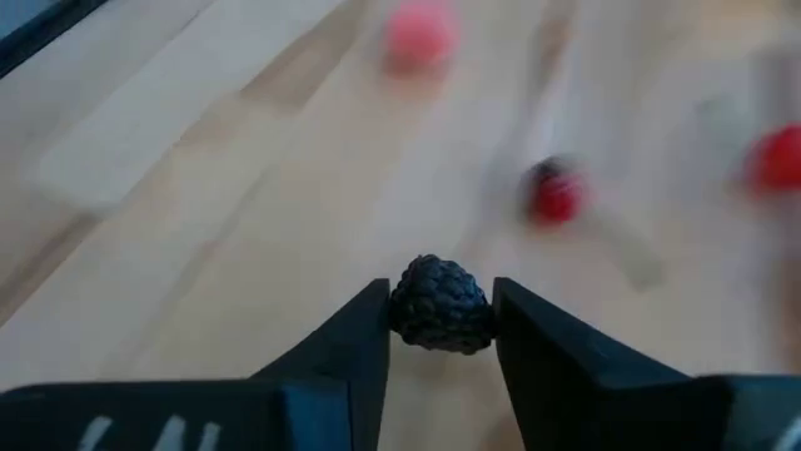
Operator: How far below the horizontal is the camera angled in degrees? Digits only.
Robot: 60
